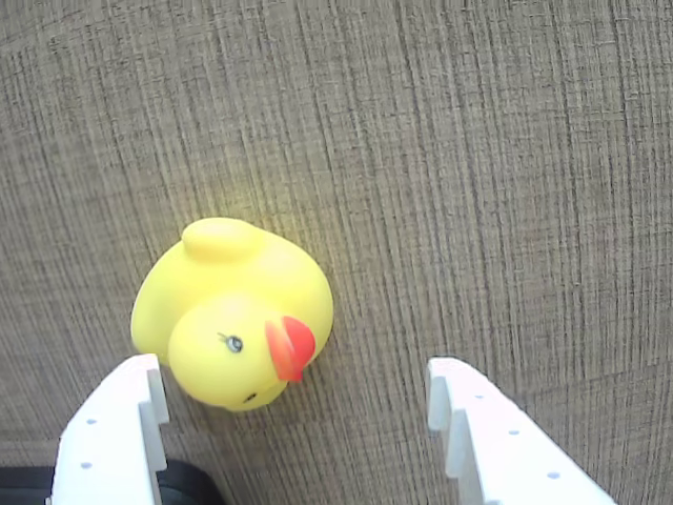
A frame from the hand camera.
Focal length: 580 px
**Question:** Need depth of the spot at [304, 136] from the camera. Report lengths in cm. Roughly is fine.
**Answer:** 10

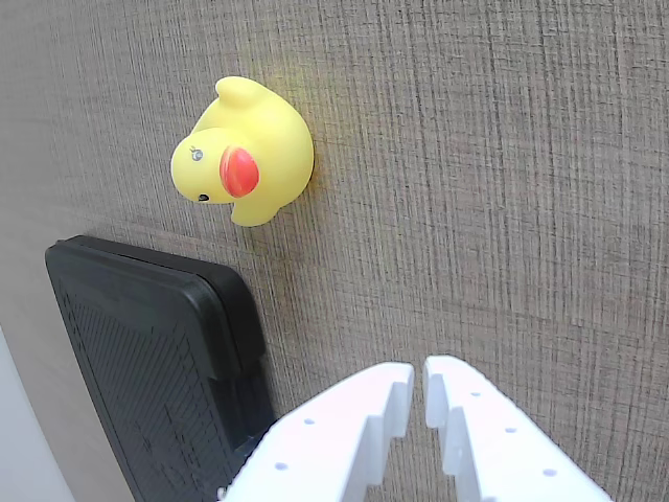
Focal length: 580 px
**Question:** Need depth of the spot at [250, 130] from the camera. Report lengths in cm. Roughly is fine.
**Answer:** 14

